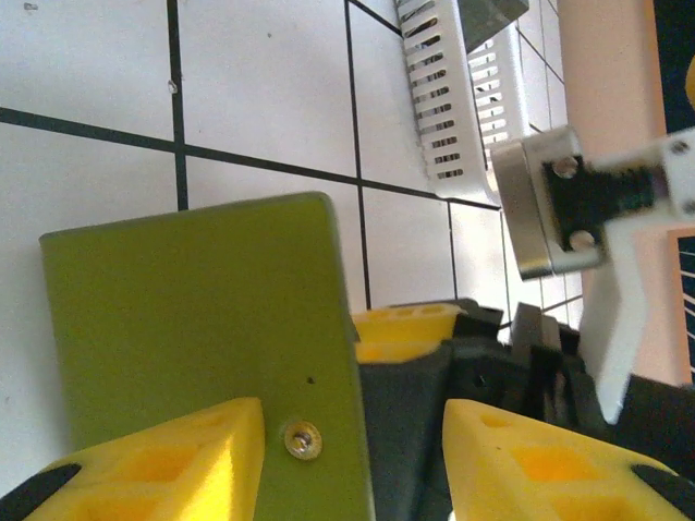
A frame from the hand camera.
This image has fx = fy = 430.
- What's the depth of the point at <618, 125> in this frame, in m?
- I'd say 0.621 metres.
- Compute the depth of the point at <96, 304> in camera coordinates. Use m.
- About 0.104 metres.
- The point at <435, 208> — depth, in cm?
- Its depth is about 28.3 centimetres.
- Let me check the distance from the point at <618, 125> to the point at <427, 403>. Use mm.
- approx 669 millimetres
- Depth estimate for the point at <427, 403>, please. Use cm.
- 11.4 centimetres, roughly.
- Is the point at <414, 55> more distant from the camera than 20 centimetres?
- Yes
